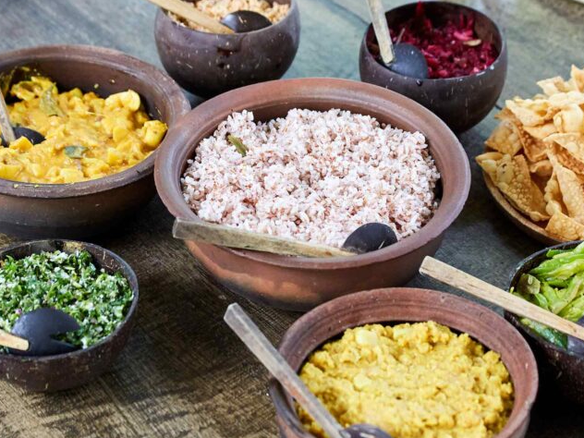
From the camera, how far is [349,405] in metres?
1.96

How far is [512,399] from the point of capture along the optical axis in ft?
6.47

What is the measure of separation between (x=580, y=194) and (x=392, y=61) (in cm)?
64

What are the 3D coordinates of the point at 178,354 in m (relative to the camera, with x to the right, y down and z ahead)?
(-0.27, 0.32, 2.35)

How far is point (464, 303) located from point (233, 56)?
114cm

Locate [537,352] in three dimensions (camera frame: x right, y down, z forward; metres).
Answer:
(0.51, 0.28, 2.08)

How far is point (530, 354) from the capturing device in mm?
1984

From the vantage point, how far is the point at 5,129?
2625 mm

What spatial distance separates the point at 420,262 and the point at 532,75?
4.12 feet

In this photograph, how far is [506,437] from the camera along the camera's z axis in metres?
1.83

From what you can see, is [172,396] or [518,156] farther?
[518,156]

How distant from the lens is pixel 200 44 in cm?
287

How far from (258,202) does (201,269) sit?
32cm

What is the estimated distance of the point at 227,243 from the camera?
2142 mm

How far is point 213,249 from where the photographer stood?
2.25m

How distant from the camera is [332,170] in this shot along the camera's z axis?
2.47m

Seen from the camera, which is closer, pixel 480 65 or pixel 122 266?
pixel 122 266

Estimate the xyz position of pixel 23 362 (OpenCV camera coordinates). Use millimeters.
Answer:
(-551, 295, 2043)

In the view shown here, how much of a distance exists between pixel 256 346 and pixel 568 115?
1.13m

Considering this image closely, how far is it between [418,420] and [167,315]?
785mm

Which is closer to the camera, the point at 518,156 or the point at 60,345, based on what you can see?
the point at 60,345
